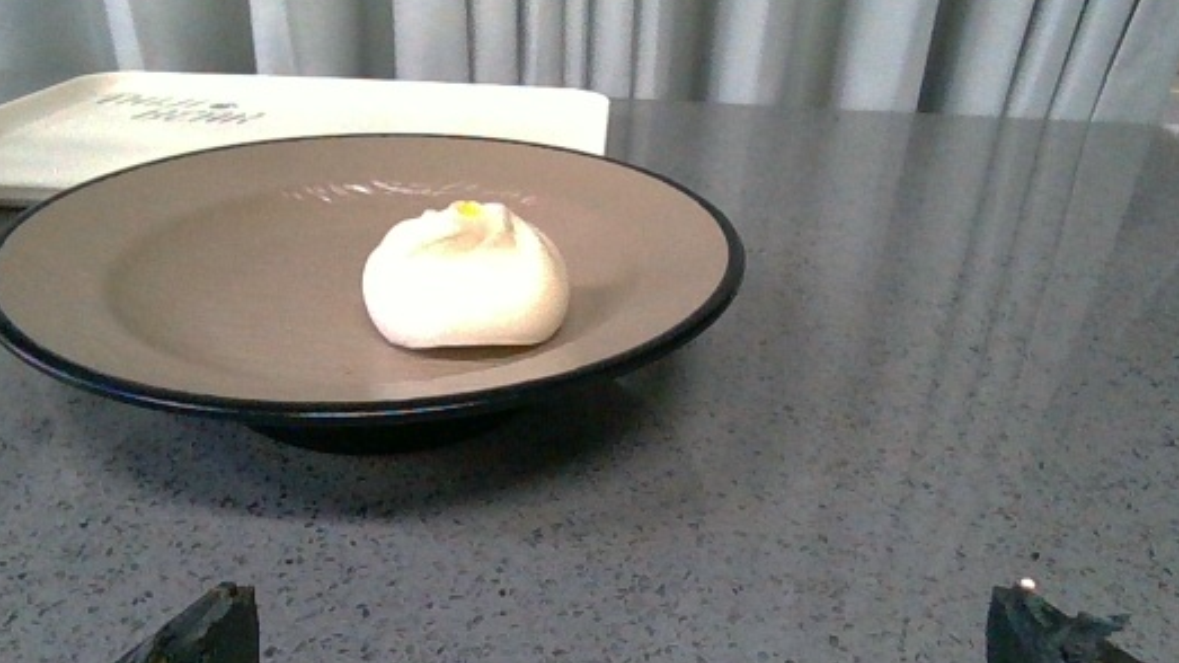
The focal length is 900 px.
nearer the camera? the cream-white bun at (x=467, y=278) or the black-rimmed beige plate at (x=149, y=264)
the cream-white bun
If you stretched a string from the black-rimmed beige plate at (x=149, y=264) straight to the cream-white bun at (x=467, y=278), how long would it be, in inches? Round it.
5 in
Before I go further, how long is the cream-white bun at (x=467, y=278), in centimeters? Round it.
6 cm
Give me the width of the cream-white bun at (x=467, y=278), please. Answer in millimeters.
42 mm
